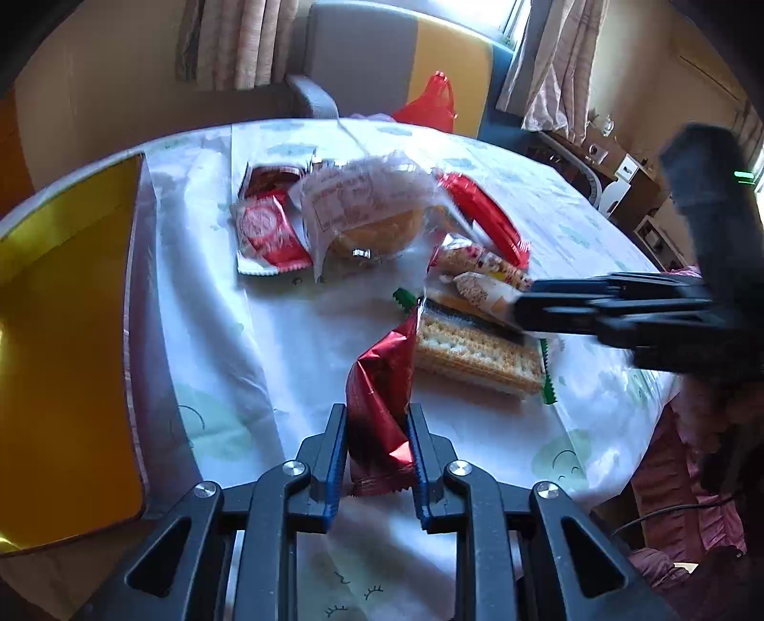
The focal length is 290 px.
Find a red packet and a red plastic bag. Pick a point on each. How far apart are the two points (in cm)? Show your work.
Red packet: at (377, 389), depth ≈ 10.8 cm
Red plastic bag: at (433, 111), depth ≈ 59.8 cm
Offset in the image plane ≈ 62.4 cm
Depth offset = 59.8 - 10.8 = 49.0 cm
Total distance = sqrt(offset in the image plane^2 + depth offset^2) = sqrt(62.4^2 + 49.0^2) = 79.3 cm
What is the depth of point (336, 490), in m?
0.076
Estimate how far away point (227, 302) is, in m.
0.151
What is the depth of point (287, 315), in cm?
16.7
